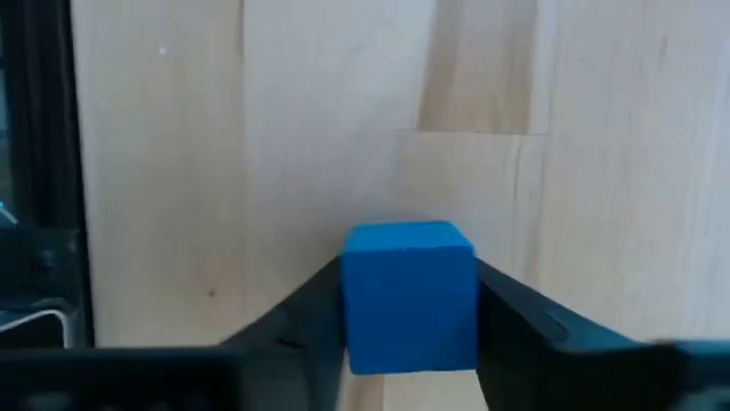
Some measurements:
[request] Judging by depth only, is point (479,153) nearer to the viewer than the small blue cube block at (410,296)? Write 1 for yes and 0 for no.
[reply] 0
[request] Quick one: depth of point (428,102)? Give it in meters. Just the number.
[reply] 0.103
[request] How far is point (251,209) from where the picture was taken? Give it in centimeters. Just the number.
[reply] 11.0
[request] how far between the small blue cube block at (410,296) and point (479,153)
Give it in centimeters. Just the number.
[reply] 4.8
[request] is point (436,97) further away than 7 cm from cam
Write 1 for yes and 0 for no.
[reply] 1
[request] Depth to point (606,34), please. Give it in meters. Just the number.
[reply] 0.098
